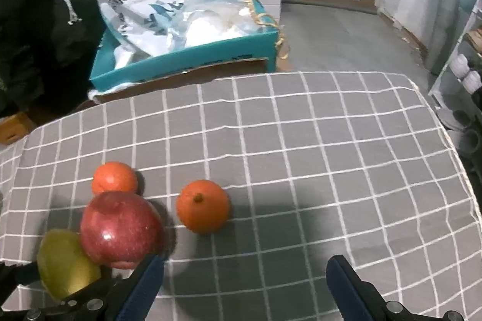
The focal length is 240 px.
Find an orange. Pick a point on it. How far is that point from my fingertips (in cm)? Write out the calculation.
Where the fingertips would meet: at (245, 260), depth ≈ 12.9 cm
Orange: at (203, 205), depth ≈ 18.1 cm
Forward = object depth - fingertip depth = 18.1 - 12.9 = 5.2 cm
Right of the fingertips ≈ -3.2 cm
Down from the fingertips ≈ -2.8 cm
Straight-line distance = √(forward² + right² + down²) = √(5.2² + (-3.2)² + (-2.8)²) = 6.7 cm
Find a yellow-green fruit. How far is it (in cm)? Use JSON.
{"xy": [65, 268], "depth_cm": 14.2}
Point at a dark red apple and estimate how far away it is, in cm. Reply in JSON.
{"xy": [122, 228], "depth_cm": 14.7}
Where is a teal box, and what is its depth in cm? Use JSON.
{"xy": [254, 46], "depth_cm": 35.3}
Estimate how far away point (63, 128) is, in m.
0.24
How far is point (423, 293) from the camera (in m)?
0.16
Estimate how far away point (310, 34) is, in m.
0.93
